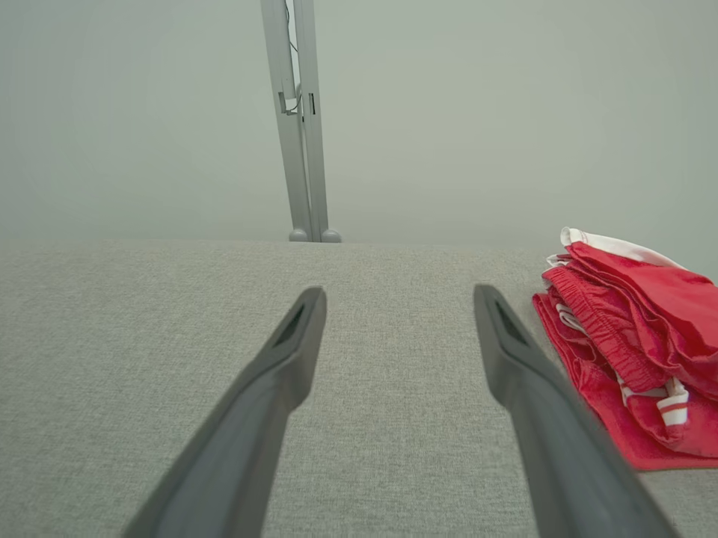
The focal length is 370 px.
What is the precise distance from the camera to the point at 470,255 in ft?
1.428

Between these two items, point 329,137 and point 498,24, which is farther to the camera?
point 329,137

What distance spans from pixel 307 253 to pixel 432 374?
224 millimetres

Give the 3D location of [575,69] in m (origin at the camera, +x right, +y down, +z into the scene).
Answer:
(0.351, -0.325, 0.567)

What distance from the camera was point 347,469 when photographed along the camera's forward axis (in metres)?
0.219

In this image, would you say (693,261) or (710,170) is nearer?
(710,170)

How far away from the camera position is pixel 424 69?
0.597 meters

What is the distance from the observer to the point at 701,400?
0.218m

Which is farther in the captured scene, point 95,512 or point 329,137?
point 329,137

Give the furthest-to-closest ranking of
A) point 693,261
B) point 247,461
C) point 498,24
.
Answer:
point 693,261 > point 498,24 > point 247,461

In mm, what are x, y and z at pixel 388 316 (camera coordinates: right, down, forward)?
(27, 43, 331)

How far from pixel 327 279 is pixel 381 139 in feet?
1.241

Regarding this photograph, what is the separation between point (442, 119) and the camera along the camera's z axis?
0.634 meters

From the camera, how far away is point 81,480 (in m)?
0.219

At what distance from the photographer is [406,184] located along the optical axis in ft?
2.315

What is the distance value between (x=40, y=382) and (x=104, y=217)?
0.651 meters

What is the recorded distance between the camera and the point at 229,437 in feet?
0.213

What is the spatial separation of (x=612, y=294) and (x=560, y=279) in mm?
46

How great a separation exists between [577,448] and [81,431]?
29.4 centimetres

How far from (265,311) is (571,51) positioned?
610mm

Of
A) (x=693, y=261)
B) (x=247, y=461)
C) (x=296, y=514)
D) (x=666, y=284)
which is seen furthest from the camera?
(x=693, y=261)

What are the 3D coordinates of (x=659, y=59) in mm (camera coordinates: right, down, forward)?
(480, -337, 541)

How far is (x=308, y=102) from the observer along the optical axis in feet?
2.127
